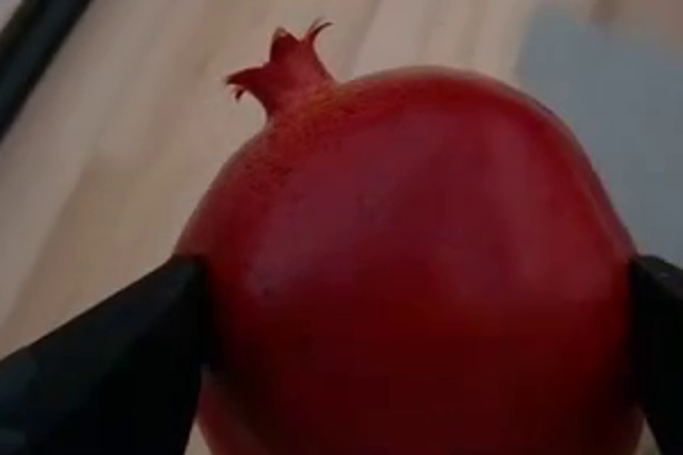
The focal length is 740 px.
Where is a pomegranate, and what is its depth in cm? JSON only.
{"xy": [407, 234], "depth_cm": 9.2}
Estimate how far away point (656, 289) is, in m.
0.096
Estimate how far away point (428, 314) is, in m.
0.090
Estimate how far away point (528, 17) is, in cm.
41.1
